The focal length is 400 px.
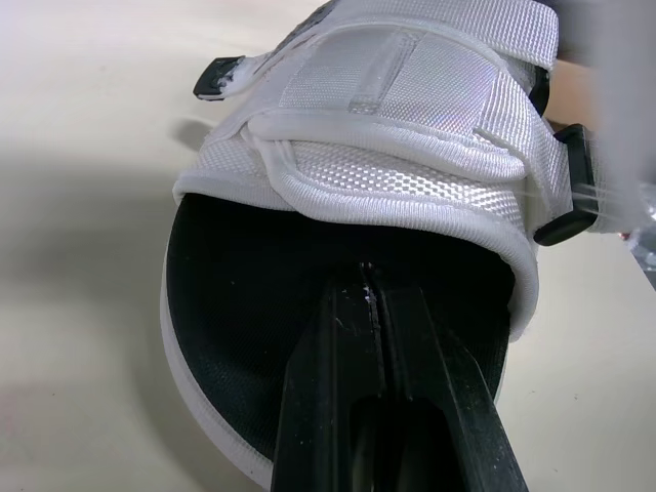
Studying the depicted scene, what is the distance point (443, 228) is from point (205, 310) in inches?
2.14

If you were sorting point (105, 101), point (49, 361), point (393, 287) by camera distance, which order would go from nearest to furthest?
1. point (393, 287)
2. point (49, 361)
3. point (105, 101)

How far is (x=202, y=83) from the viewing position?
0.170m

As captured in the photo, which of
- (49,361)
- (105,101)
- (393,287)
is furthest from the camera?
(105,101)

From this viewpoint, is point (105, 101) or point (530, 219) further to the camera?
point (105, 101)

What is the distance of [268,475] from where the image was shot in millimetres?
76

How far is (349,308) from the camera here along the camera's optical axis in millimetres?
71

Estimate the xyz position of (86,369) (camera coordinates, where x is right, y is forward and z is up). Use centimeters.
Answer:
(-6.5, 10.5, -3.3)

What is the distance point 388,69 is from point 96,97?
0.152 m

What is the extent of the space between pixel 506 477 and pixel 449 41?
0.294 ft

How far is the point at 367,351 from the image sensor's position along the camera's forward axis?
6.2 centimetres

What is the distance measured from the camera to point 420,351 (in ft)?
0.203

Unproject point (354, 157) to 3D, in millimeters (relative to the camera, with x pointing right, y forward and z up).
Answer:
(5, 82, 18)

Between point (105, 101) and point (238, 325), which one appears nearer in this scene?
point (238, 325)

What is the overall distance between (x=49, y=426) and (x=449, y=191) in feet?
0.353

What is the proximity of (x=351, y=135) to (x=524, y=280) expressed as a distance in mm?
50

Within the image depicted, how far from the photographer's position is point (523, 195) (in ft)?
0.292

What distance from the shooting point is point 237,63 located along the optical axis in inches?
6.76

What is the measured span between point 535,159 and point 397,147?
0.033m

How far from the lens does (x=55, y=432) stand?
0.095 meters

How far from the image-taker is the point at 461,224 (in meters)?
0.077

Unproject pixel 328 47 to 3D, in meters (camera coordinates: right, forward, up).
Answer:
(-0.001, 0.101, 0.050)
